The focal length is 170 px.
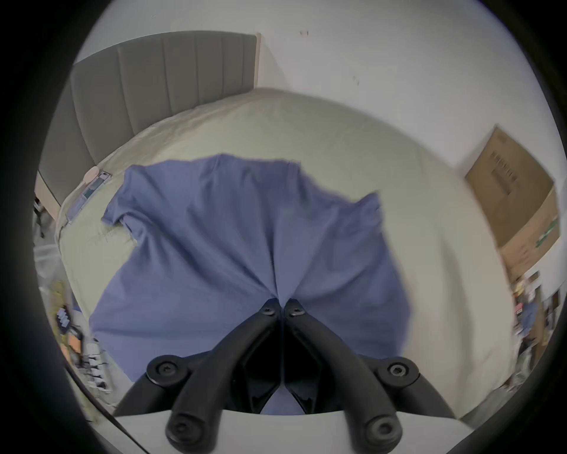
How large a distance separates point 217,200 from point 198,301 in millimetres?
132

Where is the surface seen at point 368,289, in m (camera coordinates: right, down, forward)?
(0.097, 0.071, 0.168)

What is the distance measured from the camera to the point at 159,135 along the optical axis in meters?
0.343

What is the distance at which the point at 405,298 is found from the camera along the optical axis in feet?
0.548

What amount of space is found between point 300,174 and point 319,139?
0.178 metres

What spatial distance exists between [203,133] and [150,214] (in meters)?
0.271

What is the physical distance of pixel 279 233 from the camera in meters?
0.199

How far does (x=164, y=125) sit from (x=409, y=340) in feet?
2.501

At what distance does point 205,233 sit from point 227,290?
0.237ft

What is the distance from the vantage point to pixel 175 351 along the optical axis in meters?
0.110

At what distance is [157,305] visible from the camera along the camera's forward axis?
0.129m

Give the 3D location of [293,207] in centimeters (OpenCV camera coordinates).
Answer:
(1.4, -2.7, 22.6)

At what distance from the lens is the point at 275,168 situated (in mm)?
273

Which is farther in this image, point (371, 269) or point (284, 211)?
point (284, 211)

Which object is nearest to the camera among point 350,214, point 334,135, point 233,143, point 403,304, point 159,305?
point 159,305

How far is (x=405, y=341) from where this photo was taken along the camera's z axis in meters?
0.138

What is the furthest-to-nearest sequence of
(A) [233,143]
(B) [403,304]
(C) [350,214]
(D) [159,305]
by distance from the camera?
(A) [233,143] → (C) [350,214] → (B) [403,304] → (D) [159,305]

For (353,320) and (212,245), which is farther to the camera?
(212,245)

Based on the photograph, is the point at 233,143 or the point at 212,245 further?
the point at 233,143

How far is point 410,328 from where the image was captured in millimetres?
147

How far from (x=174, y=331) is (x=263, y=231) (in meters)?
0.150

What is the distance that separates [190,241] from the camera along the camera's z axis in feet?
0.577

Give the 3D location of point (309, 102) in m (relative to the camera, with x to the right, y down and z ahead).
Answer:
(0.122, -0.603, 0.655)
